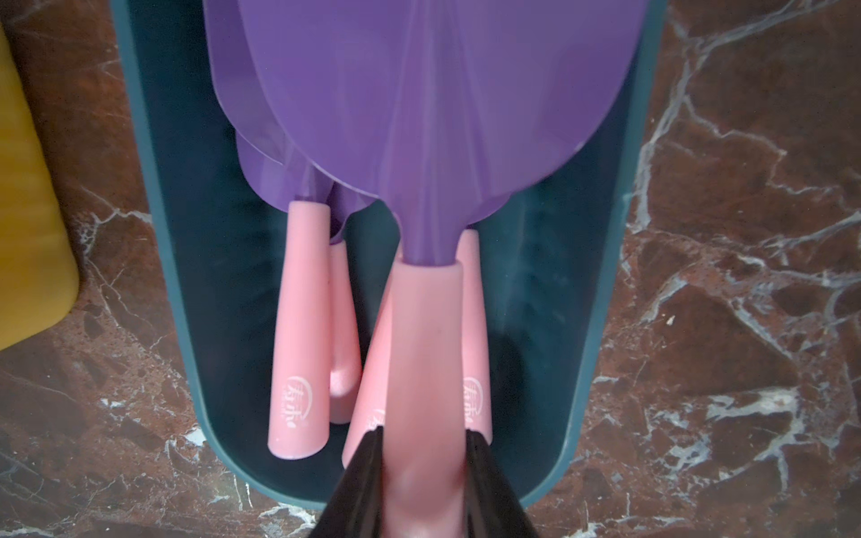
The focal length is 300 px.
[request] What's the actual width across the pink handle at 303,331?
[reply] 0.9 in
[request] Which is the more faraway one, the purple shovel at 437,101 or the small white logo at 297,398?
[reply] the small white logo
